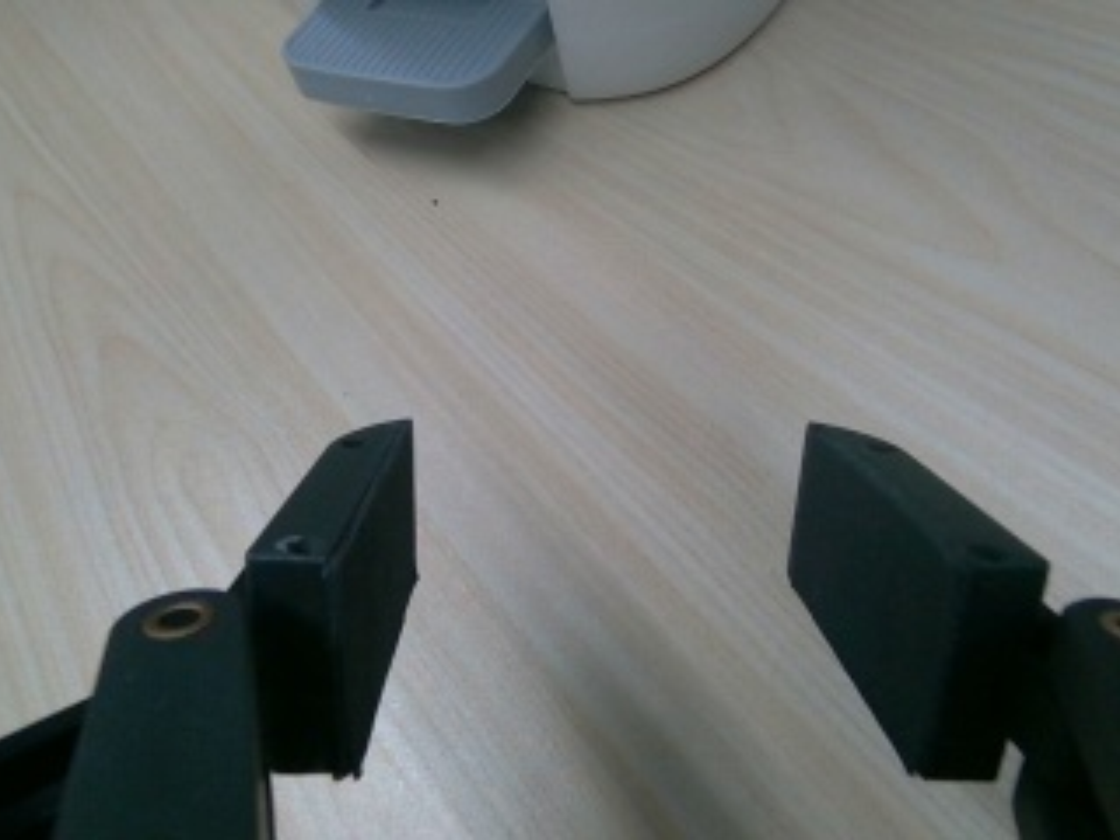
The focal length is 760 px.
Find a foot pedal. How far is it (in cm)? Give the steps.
Pixel: (421, 61)
Opposite edges: (288, 63), (537, 63)
Size in the image = 537 − 288 = 249 px
Physical size ≈ 6.5 cm
Depth = focal length × physical size ÷ size in the image = 760 × 6.5 ÷ 249 = 19.8 cm
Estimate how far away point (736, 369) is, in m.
0.163
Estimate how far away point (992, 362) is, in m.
0.153
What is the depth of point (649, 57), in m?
0.197
